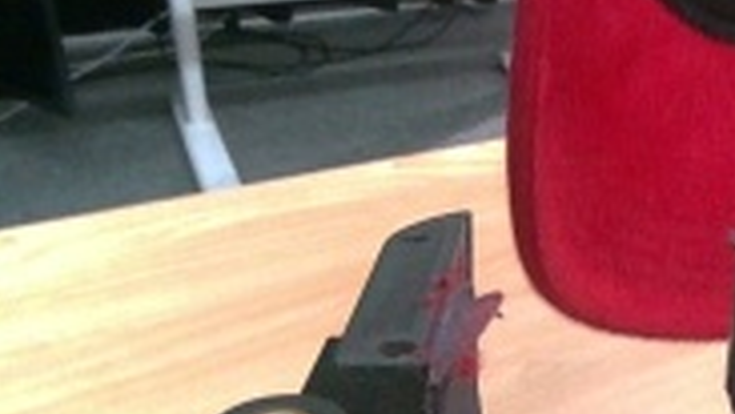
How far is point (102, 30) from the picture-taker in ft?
6.95

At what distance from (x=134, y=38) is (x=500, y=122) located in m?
0.84

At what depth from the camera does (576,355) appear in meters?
0.38

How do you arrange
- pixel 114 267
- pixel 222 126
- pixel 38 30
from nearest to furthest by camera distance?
pixel 114 267, pixel 38 30, pixel 222 126

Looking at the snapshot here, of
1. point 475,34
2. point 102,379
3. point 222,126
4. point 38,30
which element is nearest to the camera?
point 102,379

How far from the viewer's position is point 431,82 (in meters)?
1.99

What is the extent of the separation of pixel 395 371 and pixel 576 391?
11.87 inches

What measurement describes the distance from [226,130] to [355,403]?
5.804 feet

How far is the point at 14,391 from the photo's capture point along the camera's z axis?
0.37 metres

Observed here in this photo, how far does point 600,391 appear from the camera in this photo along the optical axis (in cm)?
35.6

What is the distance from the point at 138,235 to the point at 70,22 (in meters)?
1.77

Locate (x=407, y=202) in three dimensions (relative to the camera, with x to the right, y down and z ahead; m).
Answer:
(0.023, -0.002, 0.483)

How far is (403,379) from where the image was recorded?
75 millimetres

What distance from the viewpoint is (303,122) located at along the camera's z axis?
1839mm

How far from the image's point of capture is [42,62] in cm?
157.5

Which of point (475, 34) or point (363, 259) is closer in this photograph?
point (363, 259)

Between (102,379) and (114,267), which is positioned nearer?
(102,379)

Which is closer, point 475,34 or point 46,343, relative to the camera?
point 46,343

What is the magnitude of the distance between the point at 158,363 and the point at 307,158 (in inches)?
53.02

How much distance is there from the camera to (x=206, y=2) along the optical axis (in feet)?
5.63

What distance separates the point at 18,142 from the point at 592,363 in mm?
1605

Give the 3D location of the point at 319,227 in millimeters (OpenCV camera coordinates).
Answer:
(-23, 11, 464)

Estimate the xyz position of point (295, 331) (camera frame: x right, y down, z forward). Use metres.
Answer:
(-0.030, 0.055, 0.395)
